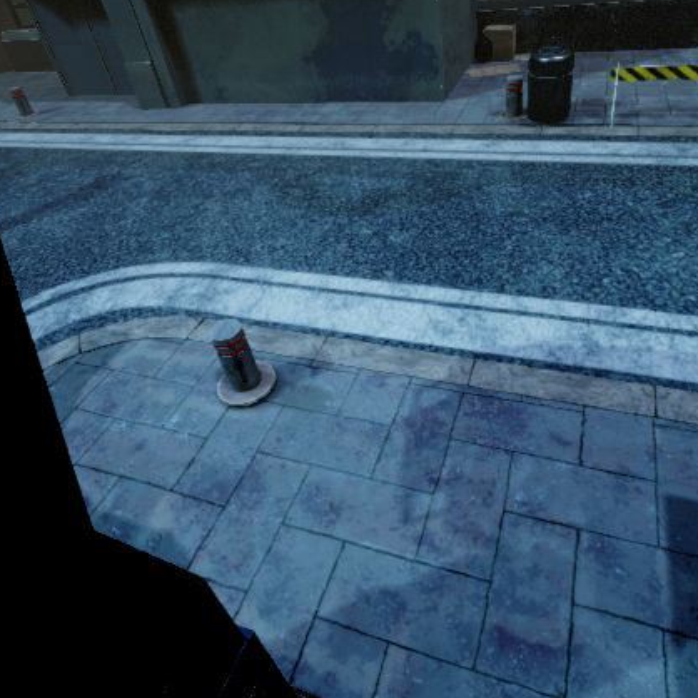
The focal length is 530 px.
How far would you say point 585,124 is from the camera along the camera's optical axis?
682cm

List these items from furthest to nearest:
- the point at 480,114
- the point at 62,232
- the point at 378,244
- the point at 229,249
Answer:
1. the point at 480,114
2. the point at 62,232
3. the point at 229,249
4. the point at 378,244

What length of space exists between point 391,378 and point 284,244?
241 cm

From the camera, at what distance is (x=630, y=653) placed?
2592mm

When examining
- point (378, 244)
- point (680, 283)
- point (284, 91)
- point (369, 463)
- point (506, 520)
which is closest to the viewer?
point (506, 520)

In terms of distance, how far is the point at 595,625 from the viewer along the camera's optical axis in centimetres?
270

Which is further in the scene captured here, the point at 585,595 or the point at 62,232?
the point at 62,232

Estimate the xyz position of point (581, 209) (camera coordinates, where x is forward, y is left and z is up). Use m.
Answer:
(5.38, -2.48, 1.49)

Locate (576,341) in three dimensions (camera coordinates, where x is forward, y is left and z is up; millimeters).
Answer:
(4047, -1773, 69)

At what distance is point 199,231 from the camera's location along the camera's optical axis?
6347 millimetres

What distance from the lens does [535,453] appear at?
3428mm

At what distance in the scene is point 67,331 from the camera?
532 centimetres

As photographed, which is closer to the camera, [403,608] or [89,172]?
[403,608]

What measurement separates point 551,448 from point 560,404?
371mm

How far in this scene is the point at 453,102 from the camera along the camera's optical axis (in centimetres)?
818

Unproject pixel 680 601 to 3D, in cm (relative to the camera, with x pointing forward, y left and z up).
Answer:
(269, -164, -124)

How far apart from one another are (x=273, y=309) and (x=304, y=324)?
0.40m

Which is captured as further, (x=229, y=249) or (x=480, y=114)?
(x=480, y=114)

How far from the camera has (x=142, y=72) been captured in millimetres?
9776

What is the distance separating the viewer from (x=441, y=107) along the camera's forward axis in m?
8.08

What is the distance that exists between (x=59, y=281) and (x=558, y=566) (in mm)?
5571

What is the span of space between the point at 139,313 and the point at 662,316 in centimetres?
469

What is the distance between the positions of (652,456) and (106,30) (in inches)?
478
